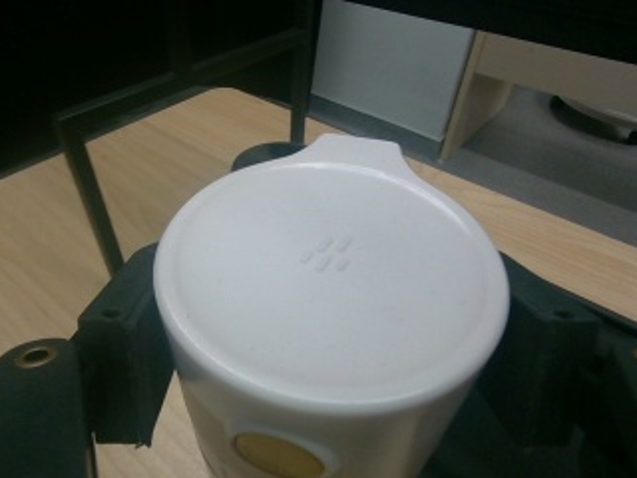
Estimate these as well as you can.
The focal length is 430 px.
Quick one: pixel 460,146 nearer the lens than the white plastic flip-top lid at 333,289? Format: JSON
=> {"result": false}
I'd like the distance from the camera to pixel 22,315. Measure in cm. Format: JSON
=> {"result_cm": 28.5}
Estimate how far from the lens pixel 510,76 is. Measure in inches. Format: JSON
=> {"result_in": 56.4}
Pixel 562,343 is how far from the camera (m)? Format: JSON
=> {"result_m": 0.074}
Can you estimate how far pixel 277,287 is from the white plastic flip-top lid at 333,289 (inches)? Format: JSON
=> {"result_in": 0.4}
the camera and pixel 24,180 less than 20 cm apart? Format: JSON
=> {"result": false}
